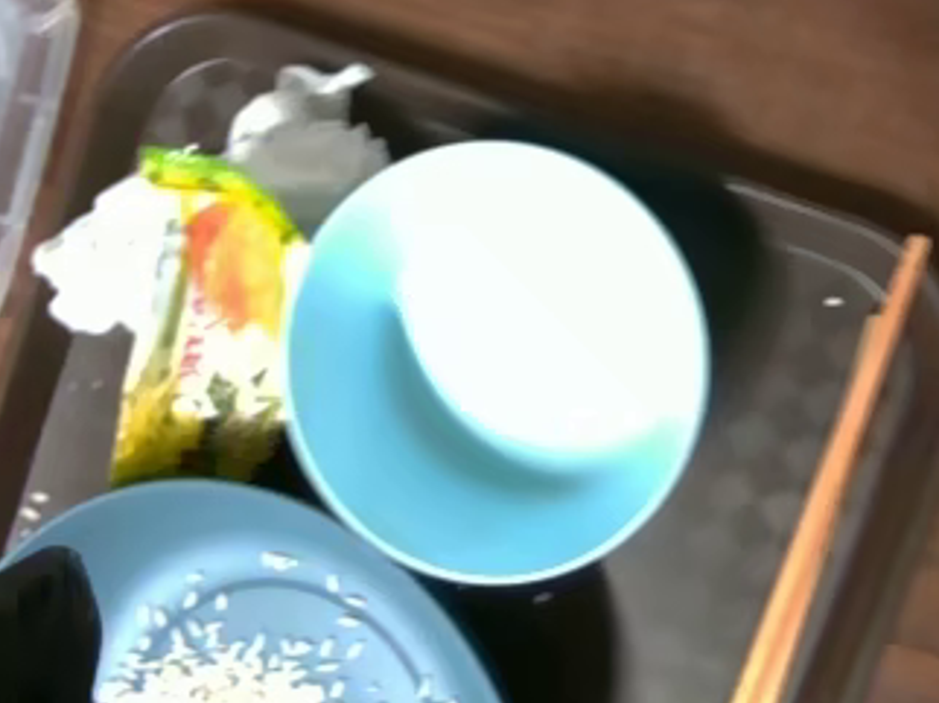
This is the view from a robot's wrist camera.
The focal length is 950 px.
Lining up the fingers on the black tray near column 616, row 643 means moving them 2.1 cm right and 15.5 cm down.
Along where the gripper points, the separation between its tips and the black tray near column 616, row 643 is 15.0 cm.
